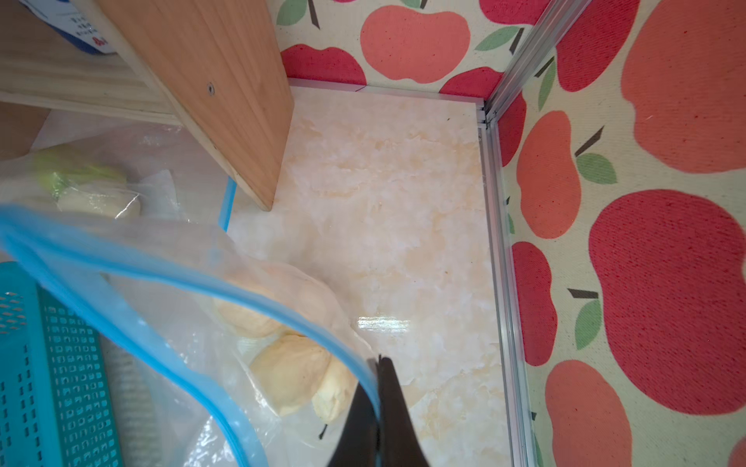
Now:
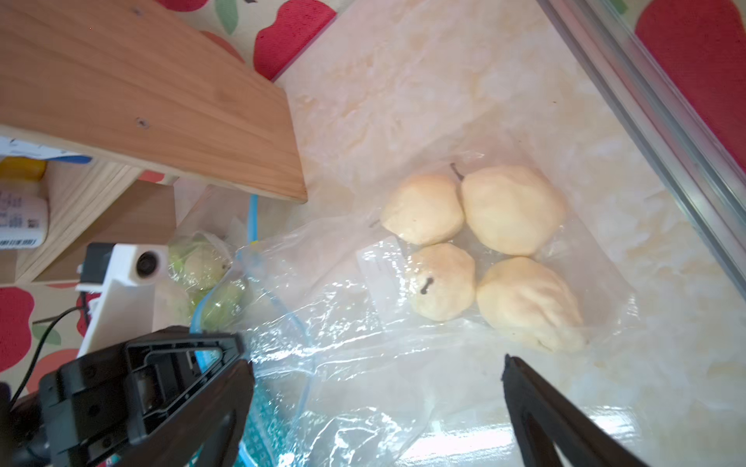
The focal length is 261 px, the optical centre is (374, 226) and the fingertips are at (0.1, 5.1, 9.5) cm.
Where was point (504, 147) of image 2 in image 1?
[436, 271]
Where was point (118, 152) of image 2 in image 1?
[184, 109]
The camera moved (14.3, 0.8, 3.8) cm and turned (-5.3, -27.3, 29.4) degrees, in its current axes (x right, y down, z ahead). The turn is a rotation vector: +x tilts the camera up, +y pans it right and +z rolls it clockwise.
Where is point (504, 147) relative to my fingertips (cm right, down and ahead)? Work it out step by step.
In image 1: (436, 271)
Lens distortion: small
Without the rotation = (436, 271) rotated by (5.3, 27.3, -29.4) degrees = (604, 172)
Parallax in x = 604 - 504 = 100 px
Pixels from centre = 604 - 374 = 230 px
Depth = (focal length * move right - pixels from centre * move ahead) / parallax = (261 * 14.3 - 230 * 3.8) / 100 = (3732.3 - 874) / 100 = 2858.3 / 100 = 28.6 cm
Right of the camera ≈ 14.2 cm
Down from the camera ≈ -8.0 cm
Offset = (right, down, depth) - fingertips = (14.2, -8.0, 28.6) - (0.1, 5.1, 9.5) = (14.1, -13.1, 19.1) cm
Would the fingertips close on that exact spot? no
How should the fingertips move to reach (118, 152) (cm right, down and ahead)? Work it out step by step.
In image 1: (184, 109)
Lens distortion: small
Without the rotation = (184, 109) rotated by (5.3, 27.3, -29.4) degrees = (297, 170)
Parallax in x = 297 - 118 = 179 px
Pixels from centre = 297 - 374 = -77 px
Depth = (focal length * move right - pixels from centre * move ahead) / parallax = (261 * 14.3 - (-77) * 3.8) / 179 = (3732.3 - (-292.6)) / 179 = 4024.9 / 179 = 22.5 cm
Right of the camera ≈ -22.1 cm
Down from the camera ≈ -5.9 cm
Offset = (right, down, depth) - fingertips = (-22.1, -5.9, 22.5) - (0.1, 5.1, 9.5) = (-22.2, -11.0, 13.0) cm
Would the fingertips close on that exact spot? no
